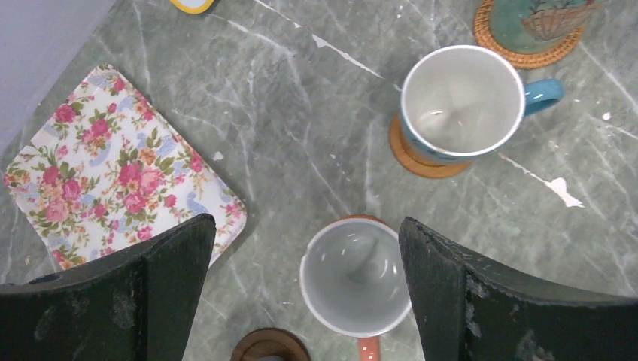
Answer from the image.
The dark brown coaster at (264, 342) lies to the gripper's left.
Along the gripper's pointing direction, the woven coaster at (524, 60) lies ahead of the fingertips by 21.8 centimeters.
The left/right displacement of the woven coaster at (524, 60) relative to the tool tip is 20.9 centimeters right.
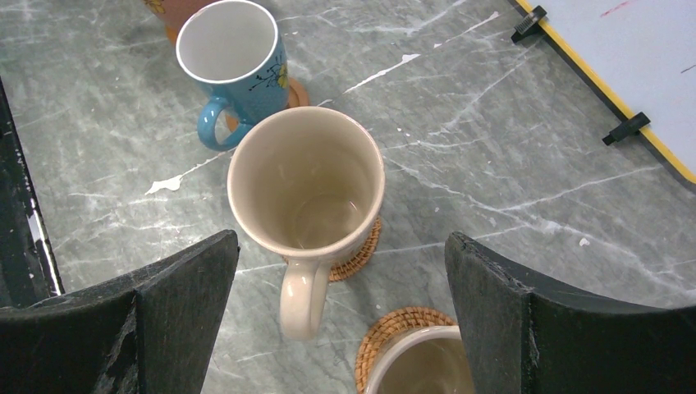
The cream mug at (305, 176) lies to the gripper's left.
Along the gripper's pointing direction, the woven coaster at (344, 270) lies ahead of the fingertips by 7.7 centimeters.
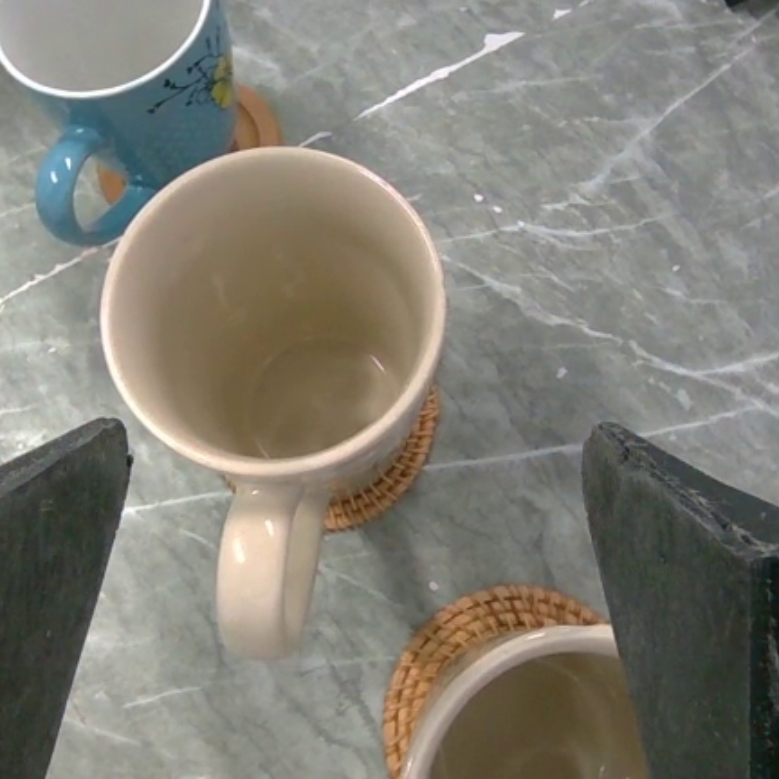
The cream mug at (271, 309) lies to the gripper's left.
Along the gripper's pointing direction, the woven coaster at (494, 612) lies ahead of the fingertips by 3.8 centimeters.
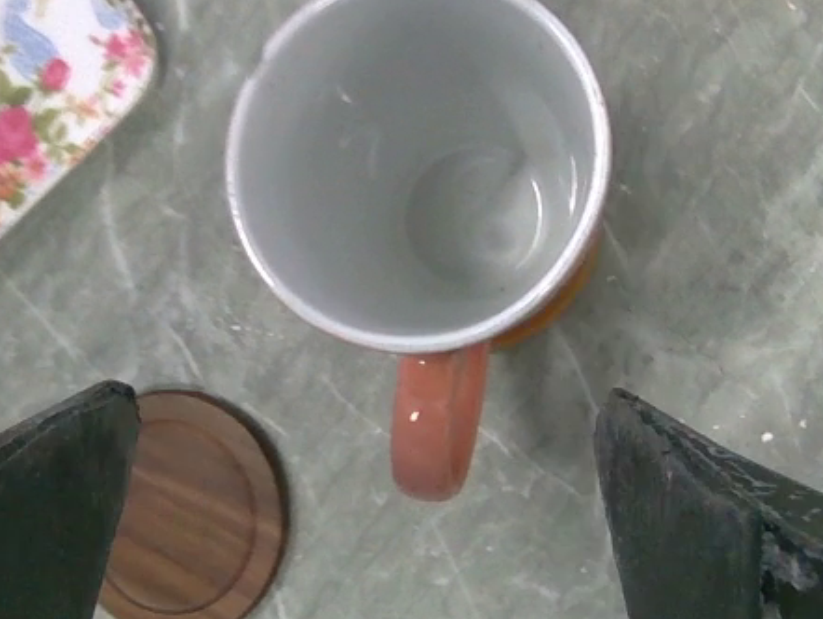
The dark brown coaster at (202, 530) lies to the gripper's left.
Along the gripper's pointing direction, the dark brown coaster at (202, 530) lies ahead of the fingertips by 3.7 centimeters.
